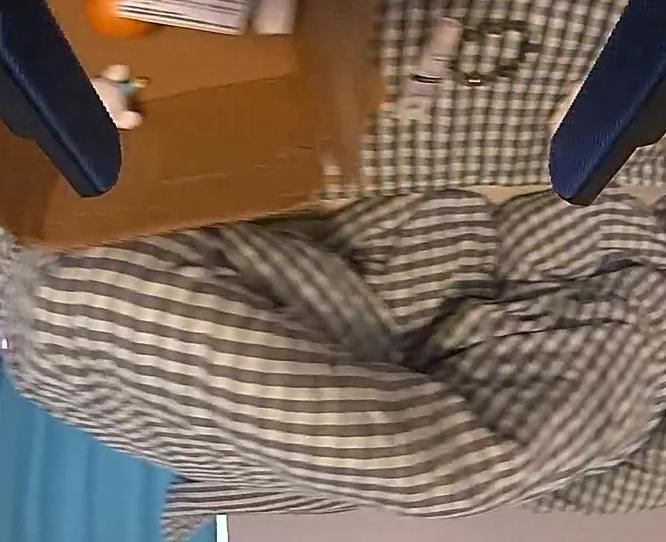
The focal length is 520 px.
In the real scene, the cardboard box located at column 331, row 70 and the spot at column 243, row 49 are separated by 143 mm, point to point.
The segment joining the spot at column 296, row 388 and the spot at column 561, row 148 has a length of 293 mm.
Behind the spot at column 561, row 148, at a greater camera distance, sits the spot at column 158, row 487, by 1258 mm.
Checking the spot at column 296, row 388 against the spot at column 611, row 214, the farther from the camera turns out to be the spot at column 611, row 214.
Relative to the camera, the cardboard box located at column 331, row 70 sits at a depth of 295 mm.
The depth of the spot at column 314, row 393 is 369 mm.
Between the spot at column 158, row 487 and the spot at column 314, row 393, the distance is 1234 mm.
